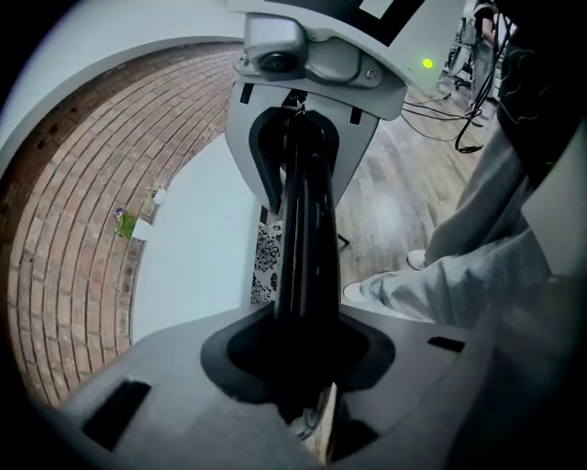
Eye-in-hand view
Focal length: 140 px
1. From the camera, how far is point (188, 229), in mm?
204 millimetres from the camera.
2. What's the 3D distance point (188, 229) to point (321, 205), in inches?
About 9.1 inches, straight-line.
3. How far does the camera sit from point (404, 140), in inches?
It's roughly 34.0 inches from the lens.
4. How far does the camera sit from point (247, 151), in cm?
Estimated at 9.6 centimetres.
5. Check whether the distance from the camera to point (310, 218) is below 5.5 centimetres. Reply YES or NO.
NO.
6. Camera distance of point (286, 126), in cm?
The depth is 9.5 centimetres.
